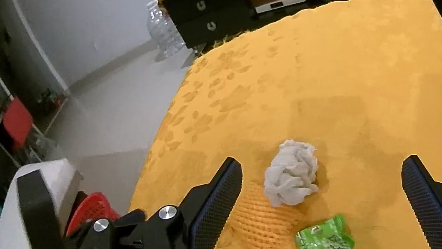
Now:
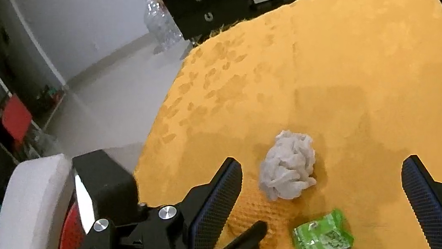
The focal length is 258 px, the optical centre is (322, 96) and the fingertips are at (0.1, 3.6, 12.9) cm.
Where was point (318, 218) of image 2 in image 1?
[320, 223]
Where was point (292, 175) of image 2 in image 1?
[296, 182]
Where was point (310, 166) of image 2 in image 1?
[312, 174]
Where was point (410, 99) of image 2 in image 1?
[409, 109]
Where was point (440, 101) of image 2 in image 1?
[438, 111]
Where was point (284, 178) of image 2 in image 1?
[288, 185]
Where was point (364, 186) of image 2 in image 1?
[365, 190]
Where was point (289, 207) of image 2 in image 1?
[293, 212]
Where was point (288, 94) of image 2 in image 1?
[291, 104]
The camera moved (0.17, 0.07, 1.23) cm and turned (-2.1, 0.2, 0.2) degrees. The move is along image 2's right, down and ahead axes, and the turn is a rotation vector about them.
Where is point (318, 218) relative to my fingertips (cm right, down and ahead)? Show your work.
In image 1: (320, 223)
Lens distortion: too large to triangulate
Depth ~ 22.4 cm
Right of the camera ~ -0.4 cm
Down from the camera ~ 11.6 cm
Offset = (right, down, depth) - fingertips = (-0.4, 11.6, 22.4) - (0.1, 3.6, 12.9) = (-0.5, 8.0, 9.5) cm
Would the fingertips close on that exact spot? no
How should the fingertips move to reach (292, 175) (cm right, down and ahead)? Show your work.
In image 1: (296, 182)
Lens distortion: small
Corrected for the turn = (296, 182) rotated by (2.1, -0.2, -0.2) degrees = (296, 172)
Parallax in x = 296 - 292 = 4 px, too small to triangulate
Depth ~ 21.9 cm
Right of the camera ~ -2.6 cm
Down from the camera ~ 7.0 cm
Offset = (right, down, depth) - fingertips = (-2.6, 7.0, 21.9) - (0.1, 3.6, 12.9) = (-2.7, 3.4, 9.0) cm
Would the fingertips close on that exact spot? no
